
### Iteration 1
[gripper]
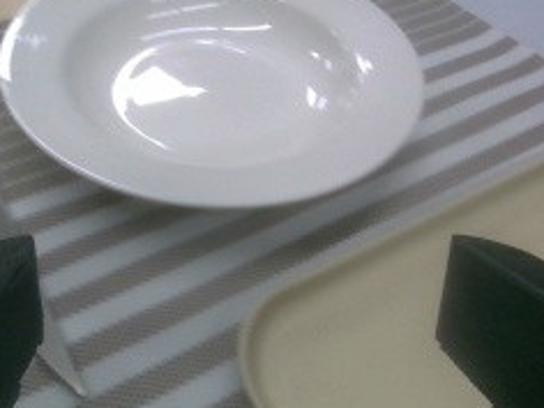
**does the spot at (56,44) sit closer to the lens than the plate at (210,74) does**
yes

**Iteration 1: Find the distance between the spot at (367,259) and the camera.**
~8.7 inches


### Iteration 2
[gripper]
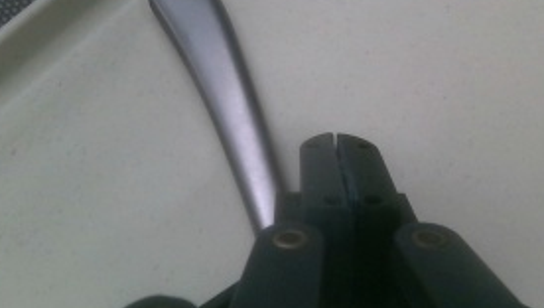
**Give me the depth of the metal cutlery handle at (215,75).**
~4.7 inches

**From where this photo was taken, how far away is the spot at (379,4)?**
~5.0 inches

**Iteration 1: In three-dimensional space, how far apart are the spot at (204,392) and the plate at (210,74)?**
~7.0 inches

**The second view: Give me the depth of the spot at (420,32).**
~5.0 inches

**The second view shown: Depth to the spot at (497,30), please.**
~5.0 inches

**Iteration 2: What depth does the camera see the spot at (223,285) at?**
~4.3 inches

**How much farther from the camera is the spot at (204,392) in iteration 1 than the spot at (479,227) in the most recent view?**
2.5 inches

